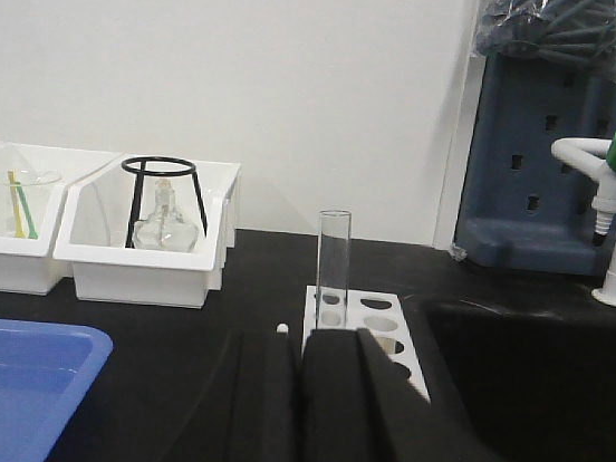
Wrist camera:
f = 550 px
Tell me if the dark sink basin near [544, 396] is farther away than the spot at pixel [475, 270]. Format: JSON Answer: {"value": false}
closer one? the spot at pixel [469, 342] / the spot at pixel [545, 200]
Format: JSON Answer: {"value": "spot at pixel [469, 342]"}
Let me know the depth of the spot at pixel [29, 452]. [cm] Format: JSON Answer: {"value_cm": 31.6}
